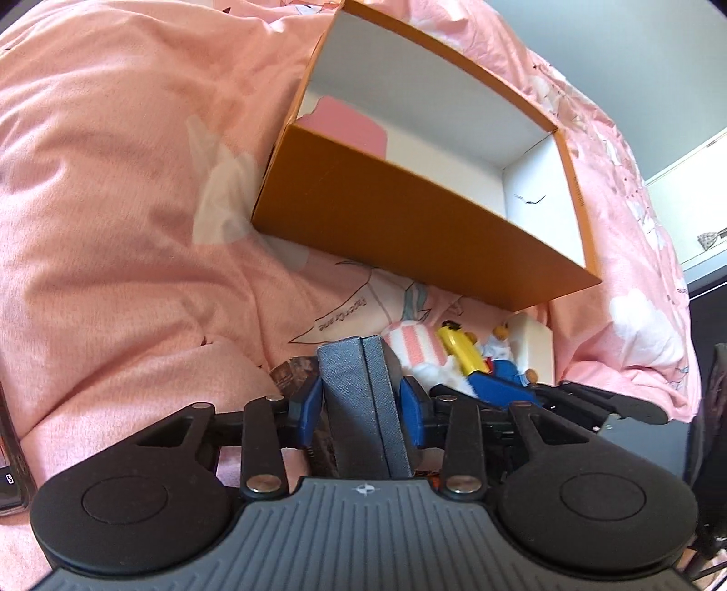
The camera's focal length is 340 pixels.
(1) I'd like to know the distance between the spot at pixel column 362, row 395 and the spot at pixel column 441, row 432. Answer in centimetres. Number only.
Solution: 4.3
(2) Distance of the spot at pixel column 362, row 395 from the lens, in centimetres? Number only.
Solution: 13.2
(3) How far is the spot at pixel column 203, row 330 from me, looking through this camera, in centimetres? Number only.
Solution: 14.8
